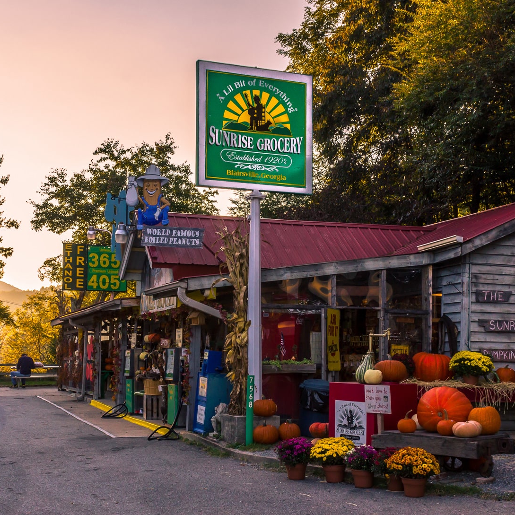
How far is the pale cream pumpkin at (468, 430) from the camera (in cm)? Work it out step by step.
Edges: (452, 430), (482, 427)
True size ≈ 37.4 cm
Size in pixels = √((482 − 452)² + (430 − 427)²) = 30 px
Focal length ≈ 650 px
Distance = focal length × true size / size in pixels = 650 × 37.4 / 30 = 810.3 cm
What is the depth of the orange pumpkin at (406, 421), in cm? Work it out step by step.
Edges: (408, 410), (408, 433)
True size ≈ 30.3 cm
Size in pixels = 433 − 410 = 23 px
Distance = focal length × true size / size in pixels = 650 × 30.3 / 23 = 856.3 cm
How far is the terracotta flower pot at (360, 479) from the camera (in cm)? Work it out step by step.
Edges: (351, 474), (373, 474)
True size ≈ 26.7 cm
Size in pixels = 373 − 351 = 22 px
Distance = focal length × true size / size in pixels = 650 × 26.7 / 22 = 788.9 cm
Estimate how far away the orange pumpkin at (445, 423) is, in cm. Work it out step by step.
Edges: (445, 409), (445, 435)
True size ≈ 34.1 cm
Size in pixels = 435 − 409 = 26 px
Distance = focal length × true size / size in pixels = 650 × 34.1 / 26 = 852.5 cm
